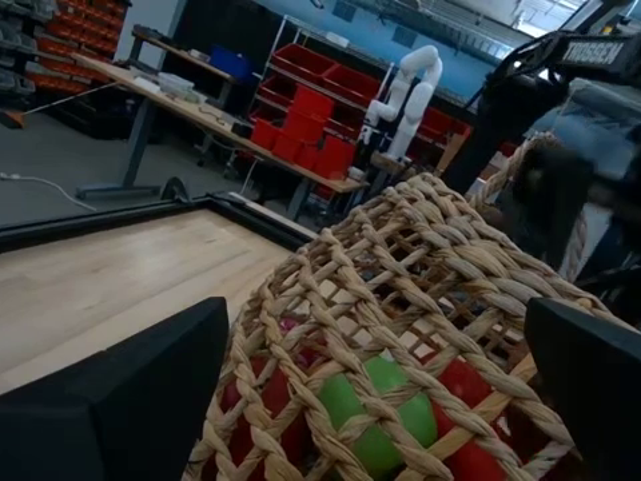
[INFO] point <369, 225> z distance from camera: 20 centimeters
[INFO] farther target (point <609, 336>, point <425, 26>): Point <425, 26>
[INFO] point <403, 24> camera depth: 448 centimeters
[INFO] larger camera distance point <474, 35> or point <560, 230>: Point <474, 35>
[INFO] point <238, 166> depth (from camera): 412 centimeters
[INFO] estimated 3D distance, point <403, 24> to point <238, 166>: 229 centimeters
